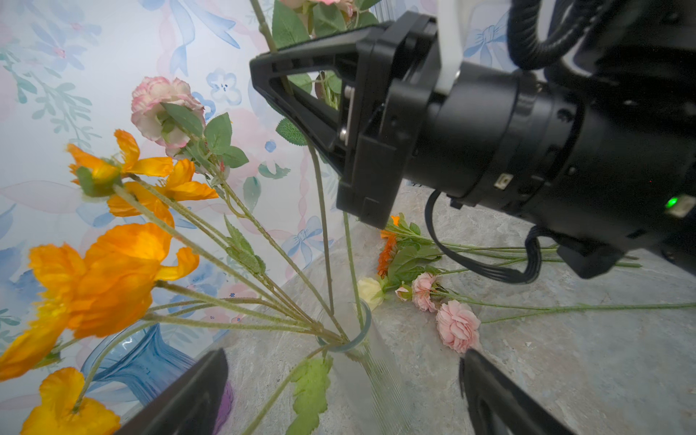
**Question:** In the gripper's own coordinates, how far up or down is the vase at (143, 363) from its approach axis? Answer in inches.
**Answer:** Move 9.4 inches down.

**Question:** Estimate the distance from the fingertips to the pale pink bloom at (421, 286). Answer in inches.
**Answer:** Estimated at 15.9 inches.

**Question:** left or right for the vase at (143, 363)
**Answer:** Going by the photo, left.

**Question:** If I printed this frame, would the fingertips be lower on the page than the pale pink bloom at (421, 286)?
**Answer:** Yes.

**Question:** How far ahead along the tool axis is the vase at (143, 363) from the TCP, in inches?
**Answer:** Around 6.8 inches forward.

